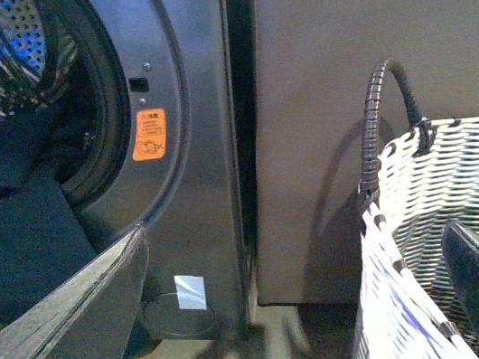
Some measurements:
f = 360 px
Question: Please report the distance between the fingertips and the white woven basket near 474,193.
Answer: 41.4 centimetres from the fingertips.

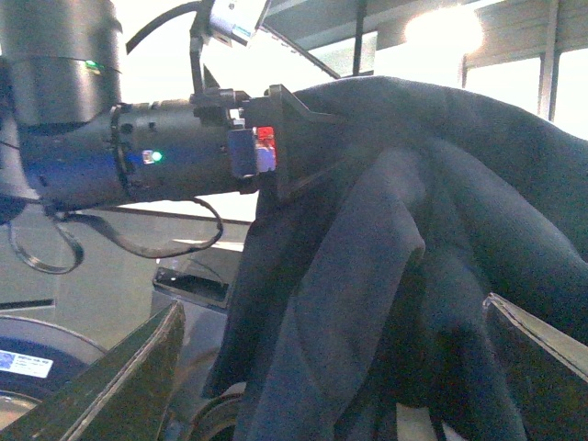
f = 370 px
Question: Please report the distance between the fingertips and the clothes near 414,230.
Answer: 6.8 centimetres from the fingertips.

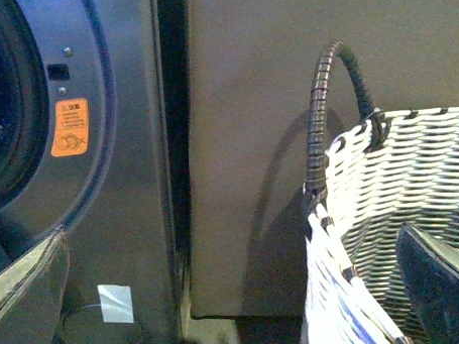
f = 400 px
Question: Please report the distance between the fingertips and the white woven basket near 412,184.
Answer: 38.6 centimetres from the fingertips.

